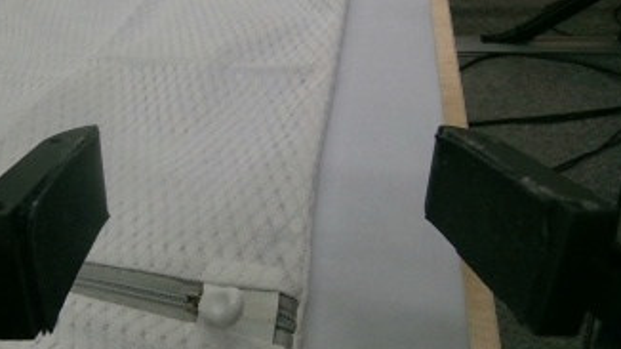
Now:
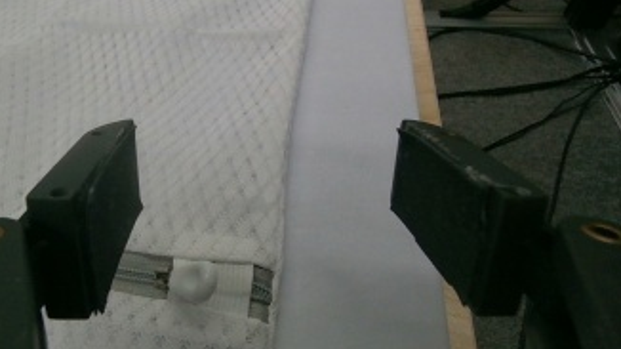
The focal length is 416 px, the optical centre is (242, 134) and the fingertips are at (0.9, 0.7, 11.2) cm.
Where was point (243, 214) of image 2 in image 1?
[270, 243]
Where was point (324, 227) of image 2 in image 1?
[350, 259]
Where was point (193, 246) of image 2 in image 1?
[222, 273]
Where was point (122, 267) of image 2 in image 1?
[157, 290]
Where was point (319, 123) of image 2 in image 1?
[347, 154]
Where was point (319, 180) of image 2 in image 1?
[345, 211]
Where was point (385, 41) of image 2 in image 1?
[415, 74]
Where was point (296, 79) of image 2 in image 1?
[325, 112]
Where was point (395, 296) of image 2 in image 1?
[419, 331]
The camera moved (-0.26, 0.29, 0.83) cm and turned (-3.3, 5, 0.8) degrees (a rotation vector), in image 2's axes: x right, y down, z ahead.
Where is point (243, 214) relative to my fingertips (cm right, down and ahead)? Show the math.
Match in image 1: (270, 243)
Lens distortion: small
Without the rotation = (270, 243) rotated by (3.3, -5, -0.8) degrees = (235, 217)
Shift in x = 235 - 243 = -8 px, too small to triangulate
Estimated depth ~ 14.4 cm
Right of the camera = (x - centre x) * depth / focal length = (243 - 242) * 14.4 / 416 = 0.0 cm
Down from the camera = (y - centre y) * depth / focal length = (214 - 134) * 14.4 / 416 = 2.8 cm
From the fingertips = (right, down, depth) - fingertips = (0.0, 2.8, 14.4) - (0.9, 0.7, 11.2) = (-0.9, 2.1, 3.2) cm
Would the fingertips close on that exact spot? no
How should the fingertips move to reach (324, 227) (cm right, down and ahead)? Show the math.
Match in image 1: (350, 259)
Lens distortion: small
Without the rotation = (350, 259) rotated by (3.3, -5, -0.8) degrees = (312, 230)
Shift in x = 312 - 324 = -12 px
Pixels from centre = 312 - 242 = 70 px
Depth = (focal length * move right - pixels from centre * move ahead) / shift = (416 * (-0.26) - 70 * 0.83) / (-12) = (-108.16 - 58.1) / (-12) = -166.26 / (-12) = 13.9 cm
Right of the camera = (x - centre x) * depth / focal length = (324 - 242) * 13.9 / 416 = 2.7 cm
Down from the camera = (y - centre y) * depth / focal length = (227 - 134) * 13.9 / 416 = 3.1 cm
From the fingertips = (right, down, depth) - fingertips = (2.7, 3.1, 13.9) - (0.9, 0.7, 11.2) = (1.8, 2.4, 2.7) cm
Would the fingertips close on that exact spot? no
